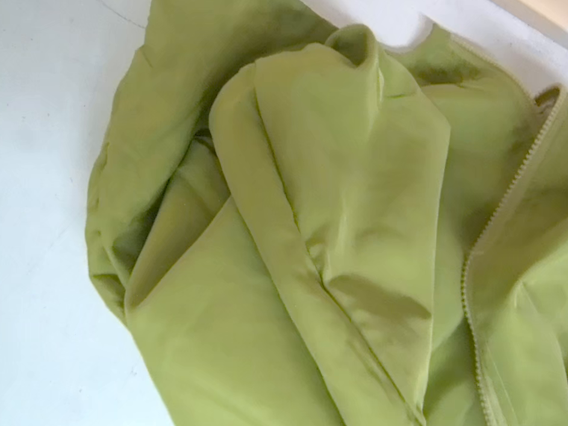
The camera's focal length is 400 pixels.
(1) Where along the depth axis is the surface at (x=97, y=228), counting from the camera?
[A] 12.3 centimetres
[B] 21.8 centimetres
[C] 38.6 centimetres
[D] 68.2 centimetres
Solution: B
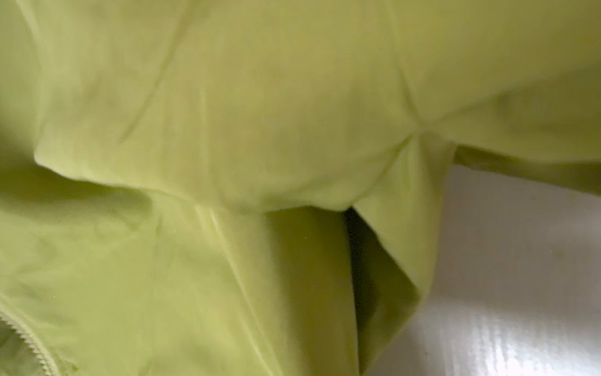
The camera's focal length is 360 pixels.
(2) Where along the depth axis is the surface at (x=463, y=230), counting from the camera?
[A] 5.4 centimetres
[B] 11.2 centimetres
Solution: B
